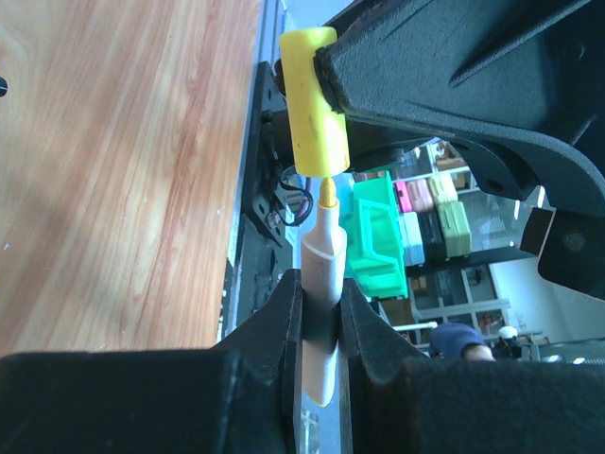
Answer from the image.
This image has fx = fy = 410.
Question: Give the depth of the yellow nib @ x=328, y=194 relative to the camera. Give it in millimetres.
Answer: 93 millimetres

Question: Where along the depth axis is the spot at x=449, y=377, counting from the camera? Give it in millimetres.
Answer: 32 millimetres

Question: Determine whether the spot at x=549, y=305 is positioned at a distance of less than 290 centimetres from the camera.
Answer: no

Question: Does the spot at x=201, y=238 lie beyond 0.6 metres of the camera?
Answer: no

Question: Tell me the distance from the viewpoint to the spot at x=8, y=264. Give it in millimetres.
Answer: 140 millimetres

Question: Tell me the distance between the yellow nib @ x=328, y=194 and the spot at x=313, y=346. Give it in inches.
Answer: 1.9 inches

